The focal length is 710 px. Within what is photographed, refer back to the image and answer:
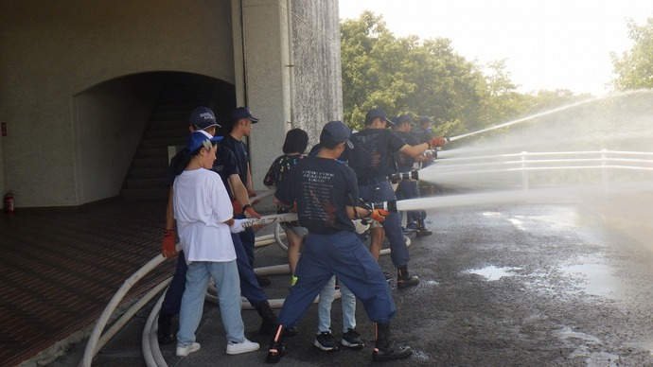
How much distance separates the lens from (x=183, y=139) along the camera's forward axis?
19.2 m

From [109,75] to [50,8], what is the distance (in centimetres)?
193

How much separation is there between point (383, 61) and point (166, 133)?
96.1 feet

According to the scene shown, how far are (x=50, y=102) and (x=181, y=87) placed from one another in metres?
5.83

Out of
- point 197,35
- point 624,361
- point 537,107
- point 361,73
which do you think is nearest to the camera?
point 624,361

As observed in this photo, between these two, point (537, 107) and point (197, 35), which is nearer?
point (197, 35)

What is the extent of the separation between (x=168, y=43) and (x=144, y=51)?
56 cm

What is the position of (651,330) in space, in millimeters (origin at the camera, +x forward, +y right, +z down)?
(5773, 2655, 1202)

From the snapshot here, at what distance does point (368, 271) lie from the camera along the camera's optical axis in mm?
5301

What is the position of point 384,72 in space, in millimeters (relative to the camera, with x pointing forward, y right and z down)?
(46688, 3844, -7345)

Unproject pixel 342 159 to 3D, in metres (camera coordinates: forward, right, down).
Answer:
(7.61, 0.17, -0.26)

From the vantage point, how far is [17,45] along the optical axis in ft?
50.2

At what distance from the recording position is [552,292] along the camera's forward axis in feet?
23.6

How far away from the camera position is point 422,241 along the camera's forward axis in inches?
422

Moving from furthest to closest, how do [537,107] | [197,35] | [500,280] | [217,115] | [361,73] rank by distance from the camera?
[537,107]
[361,73]
[217,115]
[197,35]
[500,280]

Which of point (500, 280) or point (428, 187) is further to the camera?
point (428, 187)

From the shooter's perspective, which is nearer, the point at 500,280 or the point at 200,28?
the point at 500,280

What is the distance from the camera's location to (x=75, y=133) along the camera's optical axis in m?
15.3

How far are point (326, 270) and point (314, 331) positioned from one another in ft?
3.43

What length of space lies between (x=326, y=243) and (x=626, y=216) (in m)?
9.16

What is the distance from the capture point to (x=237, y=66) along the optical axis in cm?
1393

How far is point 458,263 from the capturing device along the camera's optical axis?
349 inches

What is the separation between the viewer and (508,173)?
3766 cm
